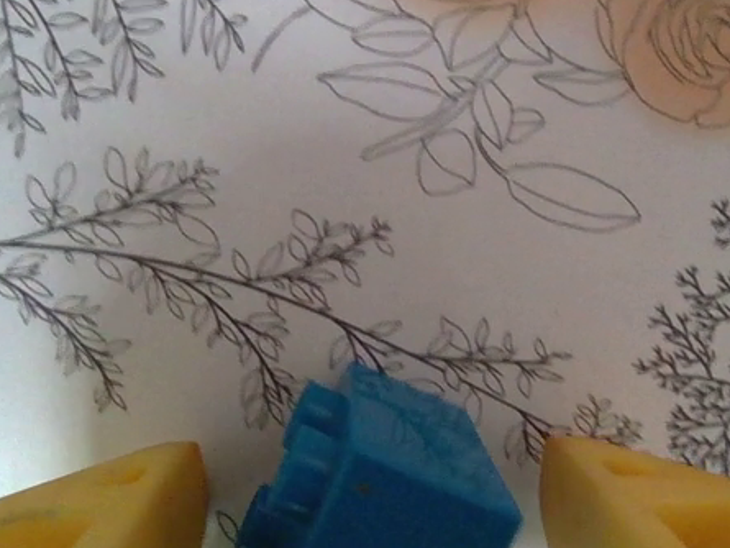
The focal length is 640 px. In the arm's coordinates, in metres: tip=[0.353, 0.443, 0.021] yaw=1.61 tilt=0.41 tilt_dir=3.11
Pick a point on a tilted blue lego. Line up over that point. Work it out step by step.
Tilted blue lego: pixel (363, 507)
Where the gripper would land: (375, 471)
Offset right in the picture: about -0.003 m
Offset up in the picture: about 0.007 m (measured in the arm's xy plane; from this camera angle, the point appears below the landing spot)
Picture right, in the arm's axes = (cos(yaw), sin(yaw)) = (cos(1.61), sin(1.61)) = (-0.039, 0.999)
Picture up, in the arm's axes = (-sin(yaw), cos(yaw)) = (-0.999, -0.039)
Move = offset right * picture right + offset up * picture up = -0.003 * (-0.039, 0.999) + 0.007 * (-0.999, -0.039) = (-0.007, -0.003) m
Target = tip + move = (0.353, 0.443) + (-0.007, -0.003) = (0.346, 0.440) m
Distance to move = sqrt((-0.007)^2 + (-0.003)^2) = 0.008 m
Already lined up (within 0.02 m)? 0.008 < 0.02, so yes
